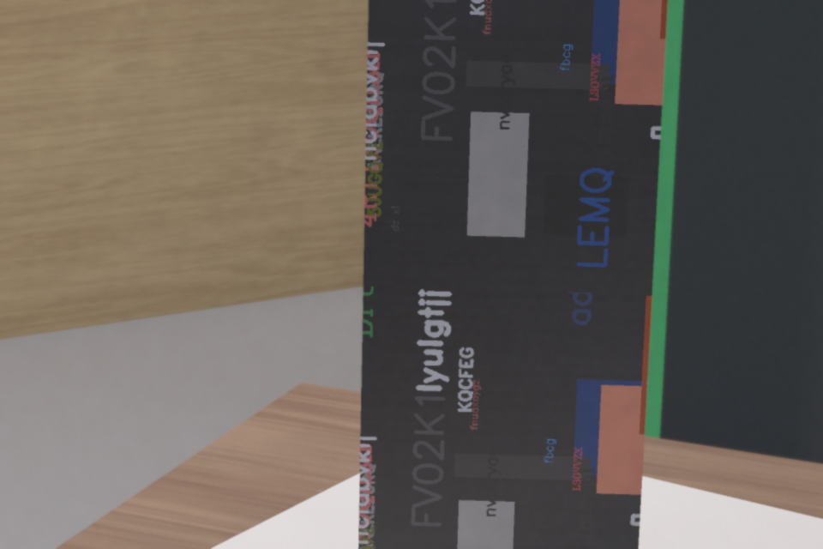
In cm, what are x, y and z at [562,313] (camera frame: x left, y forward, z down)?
(-3.6, 57.4, 0.9)

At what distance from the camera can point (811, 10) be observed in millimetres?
2549

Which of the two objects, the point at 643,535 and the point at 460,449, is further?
the point at 643,535

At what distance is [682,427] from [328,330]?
2.688ft

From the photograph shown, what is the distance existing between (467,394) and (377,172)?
5.9 cm

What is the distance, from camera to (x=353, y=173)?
357.9cm

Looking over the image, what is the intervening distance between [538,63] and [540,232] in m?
0.041

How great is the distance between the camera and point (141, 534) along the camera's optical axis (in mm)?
711

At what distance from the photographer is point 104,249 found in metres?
3.391

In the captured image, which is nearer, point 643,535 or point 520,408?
point 520,408

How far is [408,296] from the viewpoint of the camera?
0.573 metres

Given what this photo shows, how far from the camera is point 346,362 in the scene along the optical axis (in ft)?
10.758

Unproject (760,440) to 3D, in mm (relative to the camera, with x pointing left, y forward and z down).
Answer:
(-391, 2691, 186)

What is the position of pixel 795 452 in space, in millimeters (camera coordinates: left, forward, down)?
(-428, 2678, 198)

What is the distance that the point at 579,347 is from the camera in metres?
0.576

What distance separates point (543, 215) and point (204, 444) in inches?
94.95

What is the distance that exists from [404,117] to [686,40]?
2.082 metres

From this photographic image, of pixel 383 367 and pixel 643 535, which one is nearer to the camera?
pixel 383 367

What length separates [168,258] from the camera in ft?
11.317

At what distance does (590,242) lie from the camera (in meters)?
0.569
